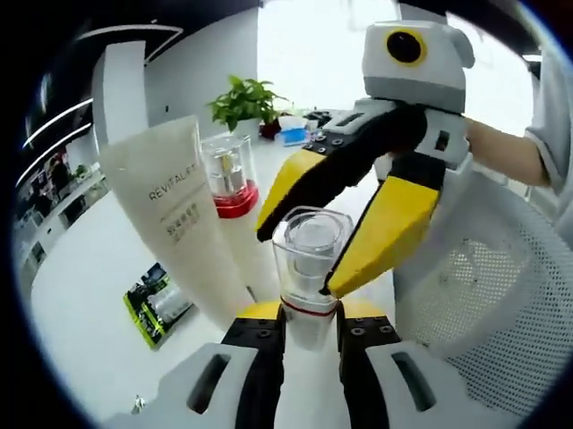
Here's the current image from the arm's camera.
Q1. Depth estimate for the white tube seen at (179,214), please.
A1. 73 mm.

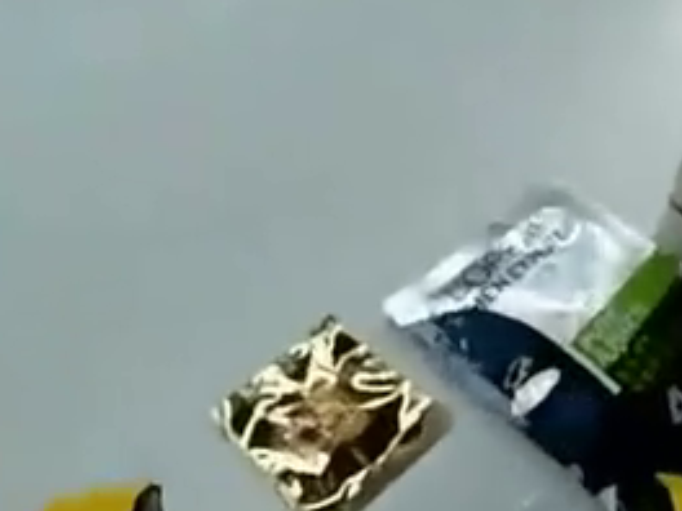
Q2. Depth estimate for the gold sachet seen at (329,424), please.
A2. 191 mm.

